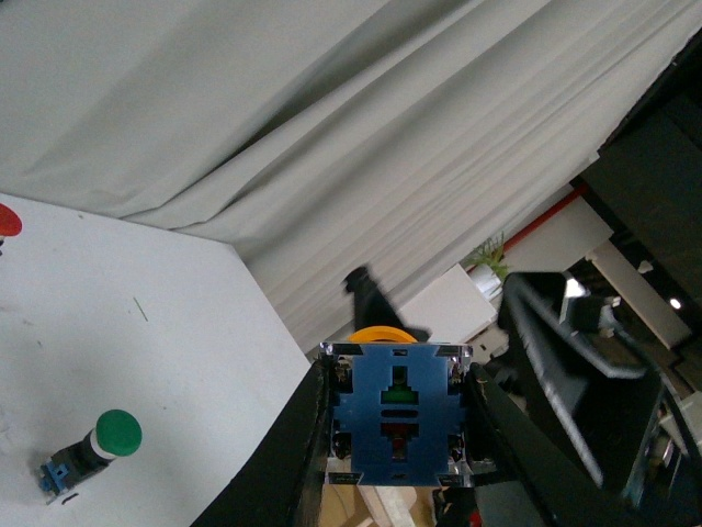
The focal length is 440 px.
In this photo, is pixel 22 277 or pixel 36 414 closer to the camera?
pixel 36 414

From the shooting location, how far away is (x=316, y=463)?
0.254ft

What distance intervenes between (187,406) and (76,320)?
0.519 feet

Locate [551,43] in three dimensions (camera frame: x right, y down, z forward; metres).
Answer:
(0.397, -0.449, 0.860)

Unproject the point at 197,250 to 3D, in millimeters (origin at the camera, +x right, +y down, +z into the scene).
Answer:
(-280, -35, 799)

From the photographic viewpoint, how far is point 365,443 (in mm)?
90

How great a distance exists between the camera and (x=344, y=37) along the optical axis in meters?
0.591

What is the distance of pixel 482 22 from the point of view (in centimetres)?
68.0

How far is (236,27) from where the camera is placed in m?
0.461

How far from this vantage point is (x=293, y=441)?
7.2 centimetres

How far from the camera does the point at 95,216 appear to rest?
60.3cm

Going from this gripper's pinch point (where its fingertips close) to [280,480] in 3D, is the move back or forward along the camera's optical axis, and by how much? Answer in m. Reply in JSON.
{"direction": "back", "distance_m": 0.037}

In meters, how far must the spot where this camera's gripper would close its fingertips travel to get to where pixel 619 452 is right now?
0.113

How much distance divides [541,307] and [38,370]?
426 millimetres

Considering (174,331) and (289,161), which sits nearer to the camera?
(174,331)

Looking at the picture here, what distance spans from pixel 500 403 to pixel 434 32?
0.657 meters

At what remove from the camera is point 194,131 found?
0.558m

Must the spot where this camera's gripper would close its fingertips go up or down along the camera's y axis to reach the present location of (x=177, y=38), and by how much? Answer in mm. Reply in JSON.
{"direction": "up", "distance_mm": 251}

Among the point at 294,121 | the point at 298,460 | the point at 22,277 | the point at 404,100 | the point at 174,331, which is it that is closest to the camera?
the point at 298,460

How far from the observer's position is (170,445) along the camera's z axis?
463 millimetres

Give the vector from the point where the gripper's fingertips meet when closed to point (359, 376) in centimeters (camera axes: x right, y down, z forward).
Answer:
(-0.7, 0.1, -1.0)

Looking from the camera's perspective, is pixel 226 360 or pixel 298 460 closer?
pixel 298 460

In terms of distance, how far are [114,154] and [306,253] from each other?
0.576 meters

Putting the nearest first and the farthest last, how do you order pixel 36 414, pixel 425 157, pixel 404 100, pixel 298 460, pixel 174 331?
pixel 298 460 → pixel 36 414 → pixel 174 331 → pixel 404 100 → pixel 425 157

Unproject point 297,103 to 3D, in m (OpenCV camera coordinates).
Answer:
(-0.079, -0.245, 0.643)

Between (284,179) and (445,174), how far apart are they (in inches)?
21.01

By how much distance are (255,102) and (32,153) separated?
0.849 feet
